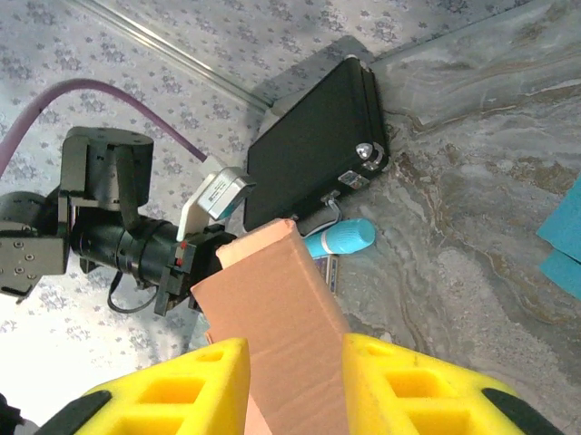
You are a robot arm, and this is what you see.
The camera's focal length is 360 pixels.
The arm's lateral step to align the jaws with the box near [282, 309] is 0.004 metres to the left.
